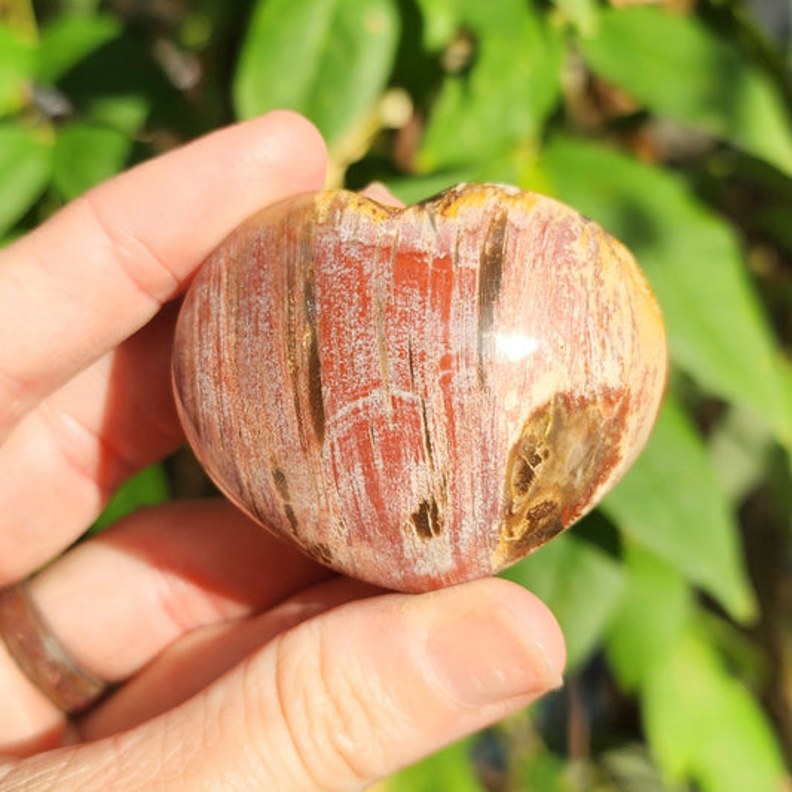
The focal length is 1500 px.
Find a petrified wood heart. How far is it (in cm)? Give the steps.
Pixel: (419, 376)
Edges: (174, 381), (664, 367)
Apparent size = √((664 − 174)² + (381 − 367)²) = 490 px
Physical size ≈ 5.9 cm
Depth = focal length × physical size ÷ apparent size = 1500 × 5.9 ÷ 490 = 18.1 cm
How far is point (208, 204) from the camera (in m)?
0.205
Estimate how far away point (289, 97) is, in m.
0.213
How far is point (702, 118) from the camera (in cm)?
22.0
